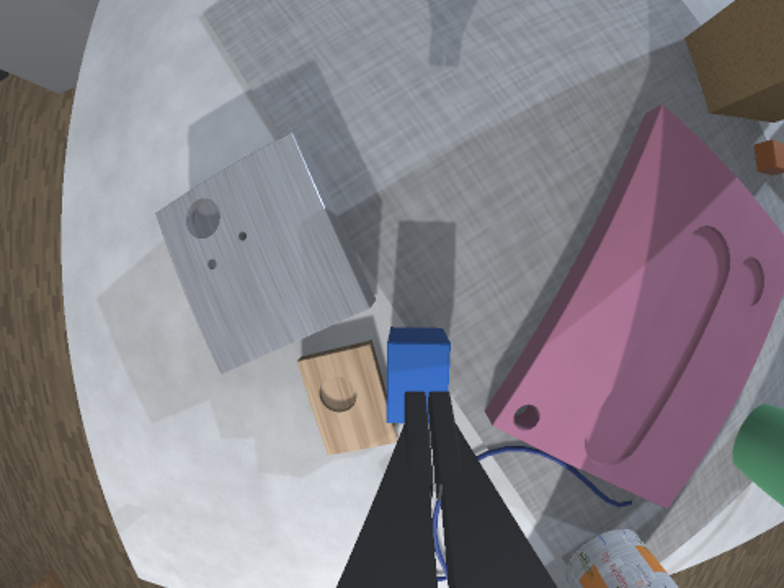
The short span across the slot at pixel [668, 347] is 4.5 cm.
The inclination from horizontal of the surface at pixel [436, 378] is 0°.
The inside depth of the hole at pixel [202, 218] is 0.8 cm.
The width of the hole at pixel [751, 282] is 3.4 cm.
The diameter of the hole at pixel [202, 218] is 2.1 cm.
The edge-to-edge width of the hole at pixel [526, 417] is 1.6 cm.
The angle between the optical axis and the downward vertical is 5°.
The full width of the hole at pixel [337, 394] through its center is 2.1 cm.
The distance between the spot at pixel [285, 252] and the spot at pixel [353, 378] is 7.9 cm.
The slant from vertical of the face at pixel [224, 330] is 90°.
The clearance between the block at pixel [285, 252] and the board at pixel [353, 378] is 1.2 cm.
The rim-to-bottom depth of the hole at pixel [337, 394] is 0.4 cm.
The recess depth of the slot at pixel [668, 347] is 0.5 cm.
